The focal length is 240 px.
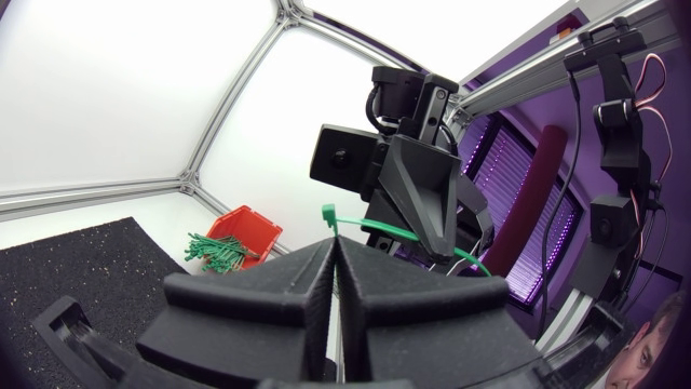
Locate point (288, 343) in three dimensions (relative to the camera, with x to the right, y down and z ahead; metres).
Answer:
(-0.009, 0.030, 0.037)

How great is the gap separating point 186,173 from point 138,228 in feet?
1.27

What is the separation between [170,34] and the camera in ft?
1.32

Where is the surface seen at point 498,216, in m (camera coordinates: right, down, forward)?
(1.913, 0.469, 2.400)

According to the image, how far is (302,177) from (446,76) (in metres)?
0.57

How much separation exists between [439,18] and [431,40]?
0.313 ft

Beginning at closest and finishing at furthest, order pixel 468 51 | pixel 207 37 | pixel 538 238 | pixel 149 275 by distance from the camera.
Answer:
pixel 149 275, pixel 468 51, pixel 207 37, pixel 538 238

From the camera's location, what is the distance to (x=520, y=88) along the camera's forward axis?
1.404ft

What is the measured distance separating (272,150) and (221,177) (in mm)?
218

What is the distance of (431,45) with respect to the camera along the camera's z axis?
1.883 feet

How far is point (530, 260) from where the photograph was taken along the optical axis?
93.06 inches

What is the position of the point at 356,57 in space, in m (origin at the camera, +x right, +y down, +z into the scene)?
(0.075, -0.415, 0.784)

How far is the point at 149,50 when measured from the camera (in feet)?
1.24

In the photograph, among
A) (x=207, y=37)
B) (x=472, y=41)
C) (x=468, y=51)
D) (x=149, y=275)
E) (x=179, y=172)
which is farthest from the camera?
(x=179, y=172)

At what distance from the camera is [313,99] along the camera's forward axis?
0.80m

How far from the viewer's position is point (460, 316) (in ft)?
0.13

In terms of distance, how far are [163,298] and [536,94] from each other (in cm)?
88.7

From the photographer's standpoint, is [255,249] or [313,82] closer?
[255,249]

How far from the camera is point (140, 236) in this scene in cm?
41.3

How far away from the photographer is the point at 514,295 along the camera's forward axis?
2.39 metres

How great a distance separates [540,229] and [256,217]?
11.133 ft

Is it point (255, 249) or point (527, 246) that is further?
point (527, 246)

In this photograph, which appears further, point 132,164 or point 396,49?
point 396,49
